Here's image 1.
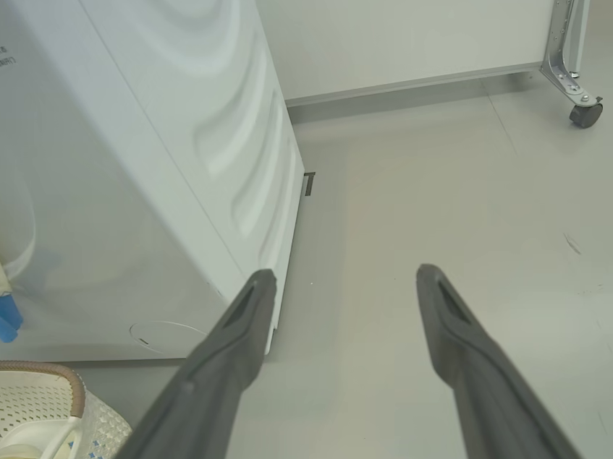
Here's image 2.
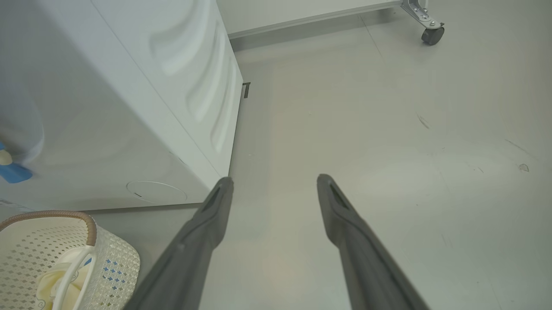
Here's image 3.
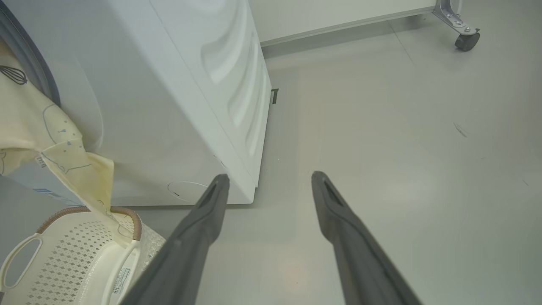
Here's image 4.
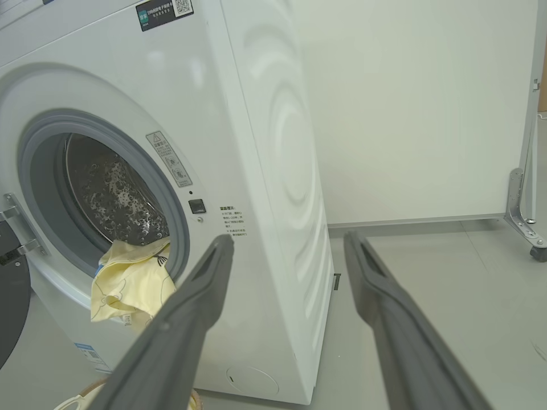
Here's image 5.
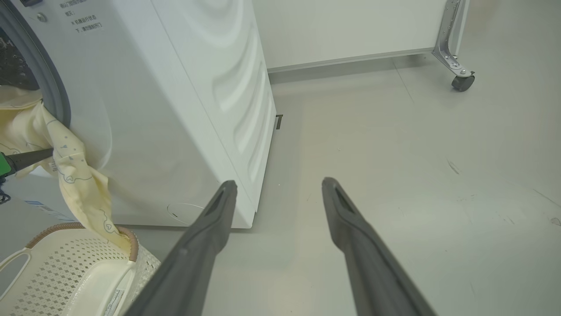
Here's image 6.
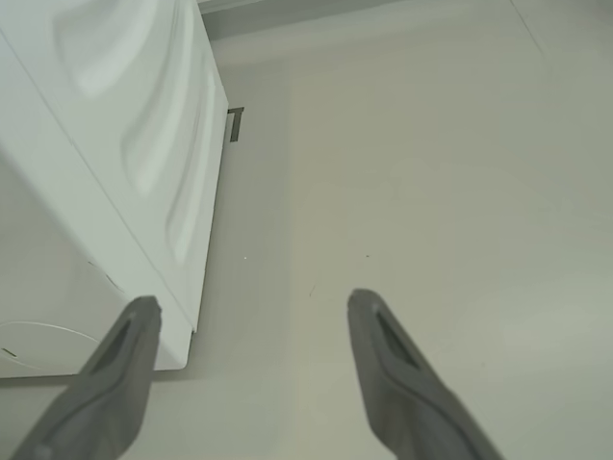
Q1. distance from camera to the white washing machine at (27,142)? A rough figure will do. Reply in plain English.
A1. The distance from the camera to the white washing machine at (27,142) comes out to 0.25m.

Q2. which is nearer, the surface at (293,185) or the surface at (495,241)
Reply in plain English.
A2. Of the surface at (293,185) and the surface at (495,241), the lower depth value goes to the surface at (495,241).

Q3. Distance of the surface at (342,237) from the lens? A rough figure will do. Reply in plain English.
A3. The camera sees the surface at (342,237) at a depth of 0.55m.

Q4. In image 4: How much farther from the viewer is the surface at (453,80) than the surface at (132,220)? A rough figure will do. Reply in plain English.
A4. Relative to the surface at (132,220), the surface at (453,80) is further back by 0.19m.

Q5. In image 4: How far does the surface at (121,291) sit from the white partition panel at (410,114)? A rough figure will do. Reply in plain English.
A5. The white partition panel at (410,114) and the surface at (121,291) are 0.92m apart.

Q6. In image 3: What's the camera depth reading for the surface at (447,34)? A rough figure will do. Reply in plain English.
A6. Looking through the camera, the surface at (447,34) is about 0.69m away.

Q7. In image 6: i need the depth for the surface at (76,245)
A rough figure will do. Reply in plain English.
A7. The depth of the surface at (76,245) is 0.29m.

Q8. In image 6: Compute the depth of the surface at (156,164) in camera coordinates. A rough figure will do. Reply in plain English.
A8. Looking through the camera, the surface at (156,164) is about 0.43m away.

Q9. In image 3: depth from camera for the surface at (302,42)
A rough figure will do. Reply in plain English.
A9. The camera is separated from the surface at (302,42) by 0.91m.

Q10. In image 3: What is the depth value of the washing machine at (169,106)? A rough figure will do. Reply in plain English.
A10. The photo places the washing machine at (169,106) at a depth of 0.24m.

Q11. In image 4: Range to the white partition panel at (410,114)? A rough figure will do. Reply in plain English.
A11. The scene depth at the white partition panel at (410,114) is 0.87m.

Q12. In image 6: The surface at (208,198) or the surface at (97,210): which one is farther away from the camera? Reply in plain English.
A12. Seen from the camera, of the surface at (208,198) and the surface at (97,210) the further one is the surface at (208,198).

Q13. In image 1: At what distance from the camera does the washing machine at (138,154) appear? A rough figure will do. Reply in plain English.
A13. Relative to the camera, the washing machine at (138,154) sits at a depth of 0.29m.

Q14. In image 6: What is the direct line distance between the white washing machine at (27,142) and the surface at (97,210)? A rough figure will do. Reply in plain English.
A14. Measured in 3D, the distance from the white washing machine at (27,142) to the surface at (97,210) is 0.08m.

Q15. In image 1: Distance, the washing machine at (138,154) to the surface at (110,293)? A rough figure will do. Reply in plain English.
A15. Straight-line distance, the washing machine at (138,154) to the surface at (110,293): 0.20m.

